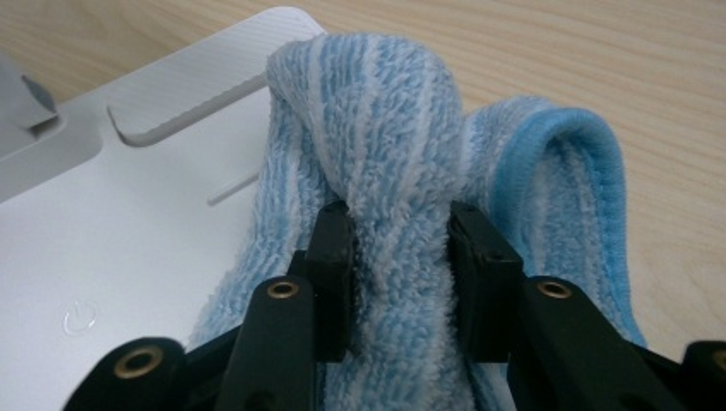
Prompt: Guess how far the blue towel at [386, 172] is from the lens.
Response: 8.8 centimeters

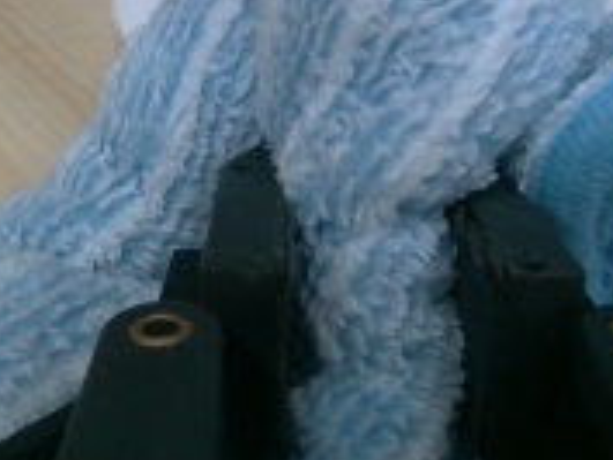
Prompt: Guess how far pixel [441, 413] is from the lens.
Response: 8.0 centimeters

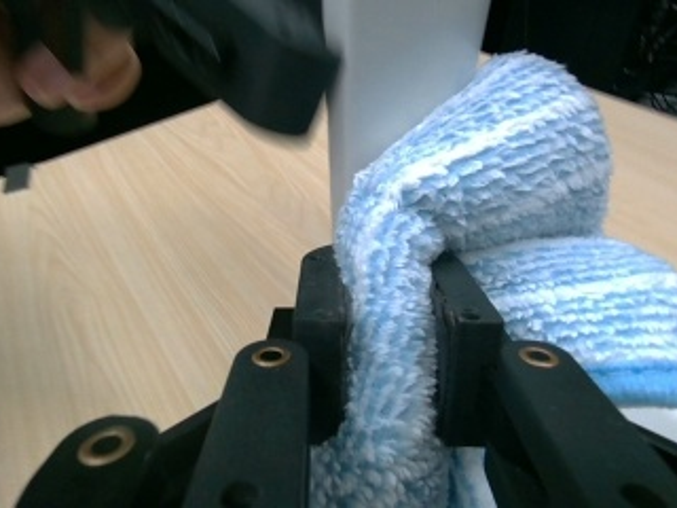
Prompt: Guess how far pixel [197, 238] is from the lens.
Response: 35.0 centimeters

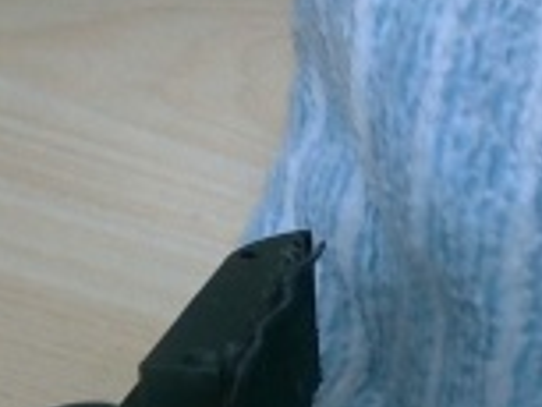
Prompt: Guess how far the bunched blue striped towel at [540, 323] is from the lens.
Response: 8.8 centimeters

